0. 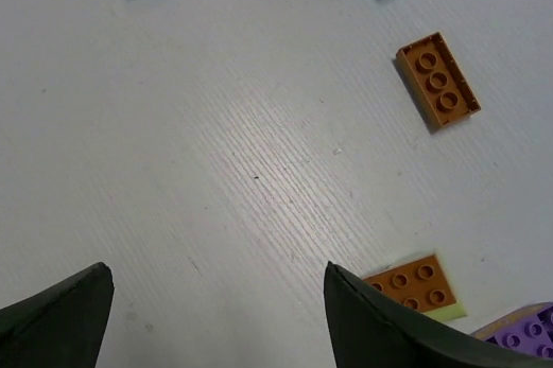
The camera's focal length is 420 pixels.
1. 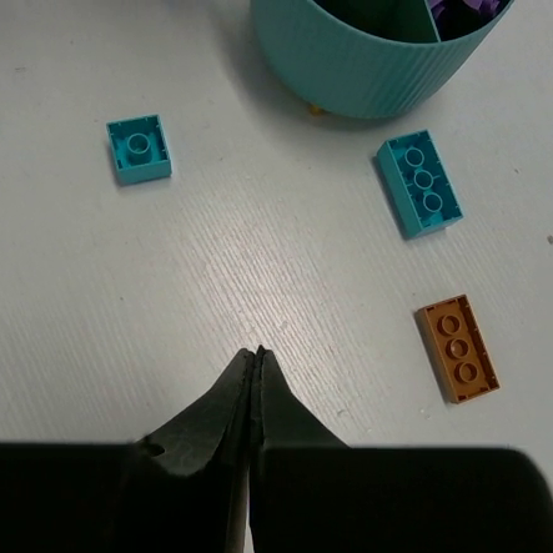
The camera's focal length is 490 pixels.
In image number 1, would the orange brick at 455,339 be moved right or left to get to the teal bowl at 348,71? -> left
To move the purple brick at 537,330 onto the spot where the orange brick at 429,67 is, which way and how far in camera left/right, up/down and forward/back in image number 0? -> 0.054 m left; 0.182 m up; 0.033 m forward
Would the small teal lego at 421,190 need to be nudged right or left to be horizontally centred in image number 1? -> left
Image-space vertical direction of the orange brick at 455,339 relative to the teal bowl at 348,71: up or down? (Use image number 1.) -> down
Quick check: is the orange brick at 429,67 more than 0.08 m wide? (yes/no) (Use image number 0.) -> no
